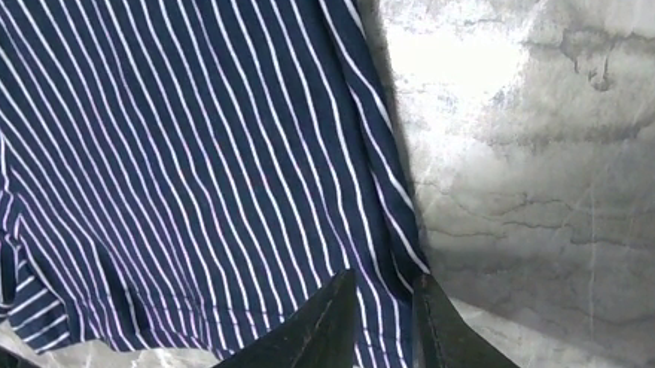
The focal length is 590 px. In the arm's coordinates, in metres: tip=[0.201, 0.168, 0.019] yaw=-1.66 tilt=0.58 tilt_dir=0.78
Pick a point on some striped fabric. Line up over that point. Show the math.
Striped fabric: pixel (155, 142)
Where the gripper would land: (396, 269)
Offset right in the image ~ -0.081 m
Offset up in the image ~ 0.021 m
Image right, in the arm's axes = (cos(yaw), sin(yaw)) = (cos(-1.66), sin(-1.66)) = (-0.089, -0.996)
Image up, in the arm's axes = (-sin(yaw), cos(yaw)) = (0.996, -0.089)
Move = offset right * image right + offset up * image up = -0.081 * (-0.089, -0.996) + 0.021 * (0.996, -0.089) = (0.028, 0.079) m
Goal = tip + move = (0.201, 0.168) + (0.028, 0.079) = (0.229, 0.247) m
Distance to move = sqrt(0.028**2 + 0.079**2) = 0.084 m
Already lined up (within 0.02 m)? 0.084 >= 0.02, so no
